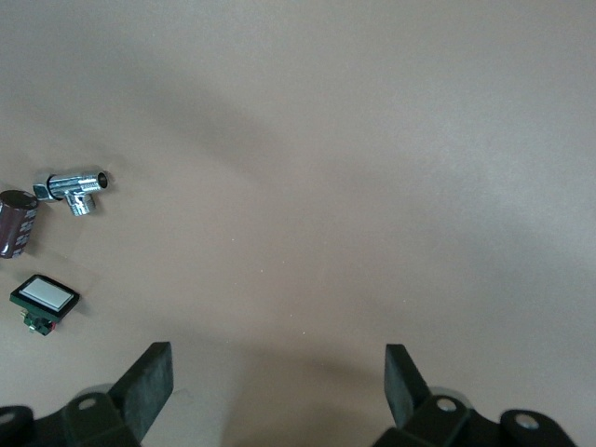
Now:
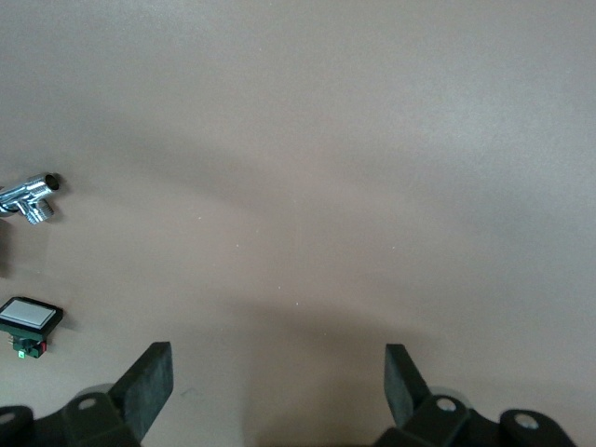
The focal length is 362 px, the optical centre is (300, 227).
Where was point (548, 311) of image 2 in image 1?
[529, 381]
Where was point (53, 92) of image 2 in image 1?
[123, 98]
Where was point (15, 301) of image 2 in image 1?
[37, 279]
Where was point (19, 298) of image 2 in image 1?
[41, 277]
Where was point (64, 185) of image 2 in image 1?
[112, 184]
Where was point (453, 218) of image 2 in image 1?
[464, 284]
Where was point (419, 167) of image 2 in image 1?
[445, 234]
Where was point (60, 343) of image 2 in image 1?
[68, 324]
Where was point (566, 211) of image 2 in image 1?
[566, 298]
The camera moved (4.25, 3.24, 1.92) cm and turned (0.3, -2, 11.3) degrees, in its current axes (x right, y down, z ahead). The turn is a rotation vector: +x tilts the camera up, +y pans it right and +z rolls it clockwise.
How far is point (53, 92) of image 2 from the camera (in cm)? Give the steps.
Same point in image 1: (123, 98)
Lens distortion: small
Without the rotation = (123, 98) rotated by (-0.3, 2, -11.3) degrees = (118, 138)
Shift in x = 118 - 53 = 65 px
Pixels from centre = 118 - 300 = -182 px
Depth = (focal length × move right - pixels from centre × move ahead) / shift = (362 × 4.25 - (-182) × 1.92) / 65 = (1538.5 - (-349.44)) / 65 = 1887.94 / 65 = 29.0 cm
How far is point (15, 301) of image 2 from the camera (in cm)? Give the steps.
Same point in image 1: (37, 279)
Lens distortion: small
Without the rotation = (37, 279) rotated by (-0.3, 2, -11.3) degrees = (70, 328)
Shift in x = 70 - 15 = 55 px
Pixels from centre = 70 - 300 = -230 px
Depth = (focal length × move right - pixels from centre × move ahead) / shift = (362 × 4.25 - (-230) × 1.92) / 55 = (1538.5 - (-441.6)) / 55 = 1980.1 / 55 = 36.0 cm
